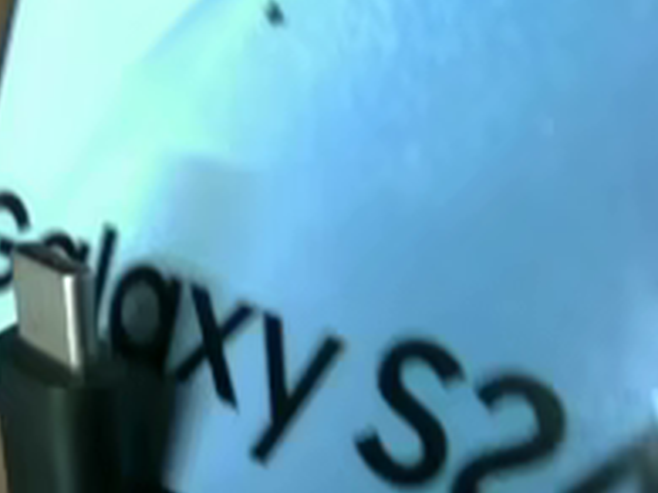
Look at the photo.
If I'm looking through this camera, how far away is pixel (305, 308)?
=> approx. 7.2 centimetres
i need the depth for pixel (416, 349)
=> approx. 6.7 centimetres
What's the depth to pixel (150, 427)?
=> approx. 8.0 centimetres
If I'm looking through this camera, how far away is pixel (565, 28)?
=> approx. 6.3 centimetres
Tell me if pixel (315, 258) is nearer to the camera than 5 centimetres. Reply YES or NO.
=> NO
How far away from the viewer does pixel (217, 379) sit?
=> approx. 7.6 centimetres
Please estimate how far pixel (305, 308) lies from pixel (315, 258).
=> approx. 0.3 centimetres
